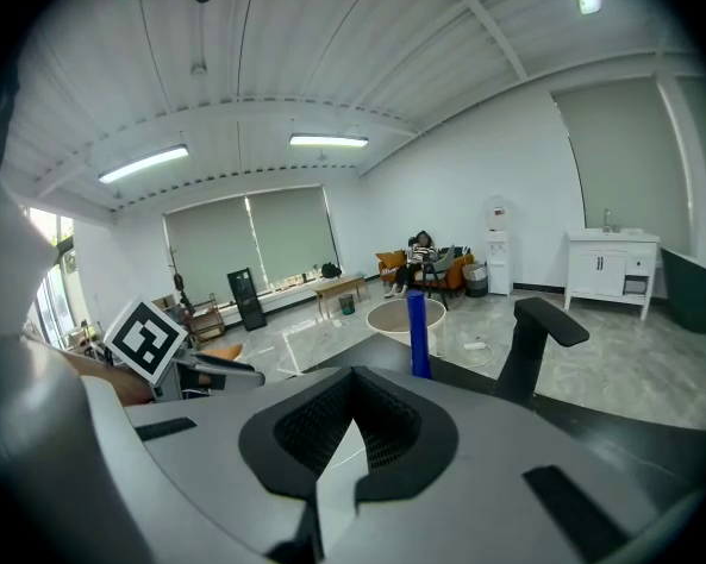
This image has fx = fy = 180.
**In this picture, how far from the camera is point [398, 311]?
A: 0.79 m
B: 3.21 m
C: 1.60 m
D: 0.39 m**
C

**Tell me: point [325, 348] or point [280, 213], which is nearer the camera?
A: point [325, 348]
B: point [280, 213]**
A

**For this image, is the camera closer to point [420, 245] or not, when compared with point [501, 314]?
A: Yes
B: No**
B

